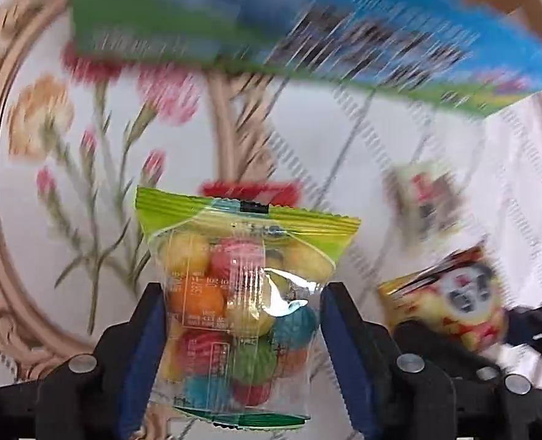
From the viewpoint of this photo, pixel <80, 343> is 20.7 centimeters away.
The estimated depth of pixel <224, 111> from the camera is 24.0 centimeters.
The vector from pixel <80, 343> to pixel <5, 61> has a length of 19.6 centimeters.
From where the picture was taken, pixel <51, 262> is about 20.4 centimeters away.
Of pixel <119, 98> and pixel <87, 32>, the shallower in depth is pixel <87, 32>.
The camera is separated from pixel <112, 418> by 6.4 centimeters.
